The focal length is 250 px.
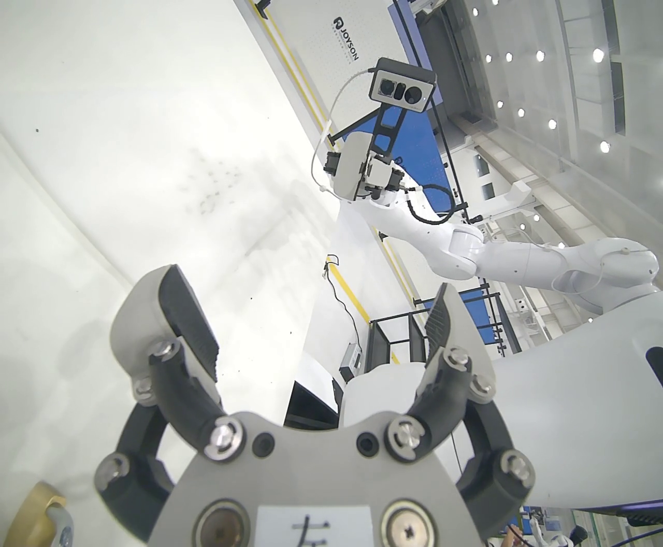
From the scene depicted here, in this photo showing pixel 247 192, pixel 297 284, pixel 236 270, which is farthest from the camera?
pixel 297 284

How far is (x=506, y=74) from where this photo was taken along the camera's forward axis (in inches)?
214.82

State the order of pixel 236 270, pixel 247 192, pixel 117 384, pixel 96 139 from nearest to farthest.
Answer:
pixel 117 384
pixel 96 139
pixel 236 270
pixel 247 192

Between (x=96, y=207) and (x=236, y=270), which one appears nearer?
(x=96, y=207)

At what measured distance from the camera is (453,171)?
9.321 ft

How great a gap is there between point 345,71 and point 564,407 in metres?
3.06

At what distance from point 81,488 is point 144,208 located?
209mm

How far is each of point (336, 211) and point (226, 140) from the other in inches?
15.13

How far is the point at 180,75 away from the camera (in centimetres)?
29.0

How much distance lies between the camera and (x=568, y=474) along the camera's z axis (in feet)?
0.91

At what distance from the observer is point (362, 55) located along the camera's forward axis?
7.492ft

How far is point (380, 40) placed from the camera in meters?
2.17

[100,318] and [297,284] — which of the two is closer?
[100,318]

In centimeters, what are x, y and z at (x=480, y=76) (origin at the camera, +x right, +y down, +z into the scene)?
(416.4, -520.0, 614.4)

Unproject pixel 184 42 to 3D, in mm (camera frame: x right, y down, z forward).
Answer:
(-185, -311, 308)

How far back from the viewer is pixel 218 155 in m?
0.32

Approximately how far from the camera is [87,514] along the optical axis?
0.434 ft

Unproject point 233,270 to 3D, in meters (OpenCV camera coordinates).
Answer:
(-0.106, -0.004, 0.296)

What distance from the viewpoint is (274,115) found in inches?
19.37

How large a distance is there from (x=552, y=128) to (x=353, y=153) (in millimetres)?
7720

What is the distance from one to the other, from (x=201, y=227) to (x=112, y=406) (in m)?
0.18

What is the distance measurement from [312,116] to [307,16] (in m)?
0.86

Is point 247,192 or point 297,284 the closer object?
point 247,192
